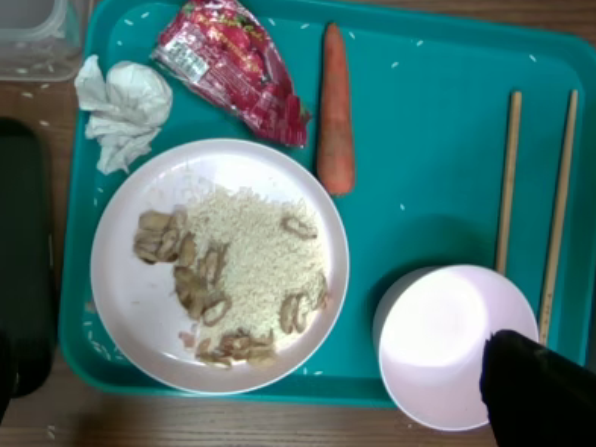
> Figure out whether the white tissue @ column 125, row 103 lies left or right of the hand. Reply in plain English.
Left, judging by the image.
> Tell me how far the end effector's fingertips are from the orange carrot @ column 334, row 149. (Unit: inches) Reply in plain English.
Roughly 10.8 inches.
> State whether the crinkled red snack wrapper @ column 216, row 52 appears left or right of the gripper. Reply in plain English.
Going by the photo, left.
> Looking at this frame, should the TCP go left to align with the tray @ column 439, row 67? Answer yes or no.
No.
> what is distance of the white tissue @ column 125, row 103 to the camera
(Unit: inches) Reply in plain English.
About 13.0 inches from the camera.
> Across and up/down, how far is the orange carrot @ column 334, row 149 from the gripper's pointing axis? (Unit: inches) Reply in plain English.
Move the gripper 2.4 inches right and 2.7 inches down.
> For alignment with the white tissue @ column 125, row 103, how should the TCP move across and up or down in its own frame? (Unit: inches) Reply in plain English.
The alignment correction needed for the white tissue @ column 125, row 103 in gripper coordinates is 3.3 inches left and 1.2 inches down.
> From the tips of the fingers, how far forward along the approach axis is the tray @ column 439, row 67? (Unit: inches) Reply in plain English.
The tray @ column 439, row 67: 12.5 inches.
